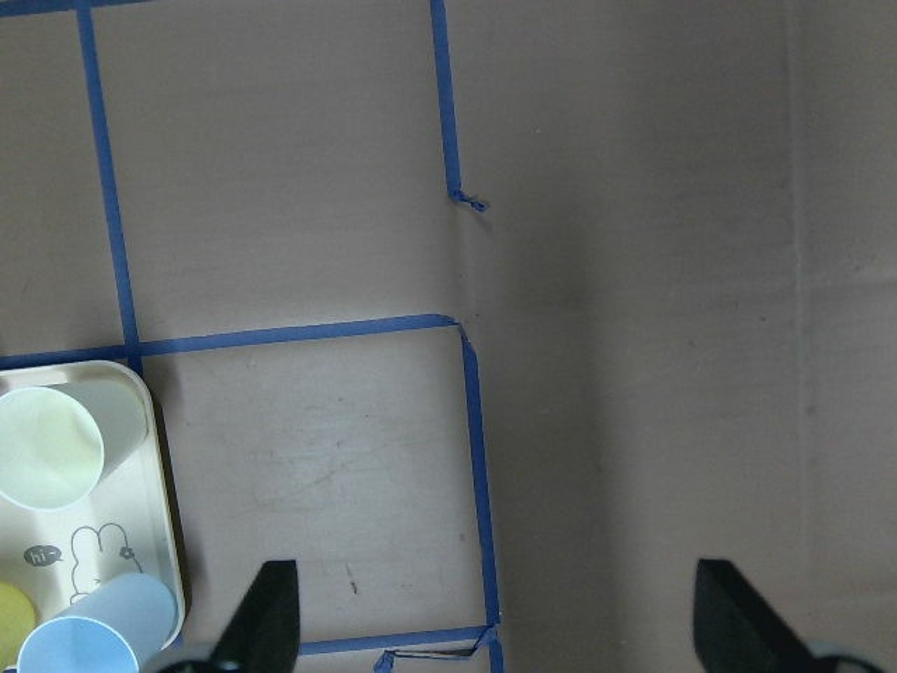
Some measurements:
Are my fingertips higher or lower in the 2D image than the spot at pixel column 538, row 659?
The fingertips are higher in the 2D image.

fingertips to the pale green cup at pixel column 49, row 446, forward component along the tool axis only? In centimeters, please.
29.5 centimeters from the fingertips.

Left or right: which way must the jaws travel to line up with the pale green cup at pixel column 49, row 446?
From what I can see, left.

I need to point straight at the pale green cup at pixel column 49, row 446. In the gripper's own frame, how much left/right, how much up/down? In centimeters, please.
Go 30.1 centimeters left and 5.3 centimeters down.

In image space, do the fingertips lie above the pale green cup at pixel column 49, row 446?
No.

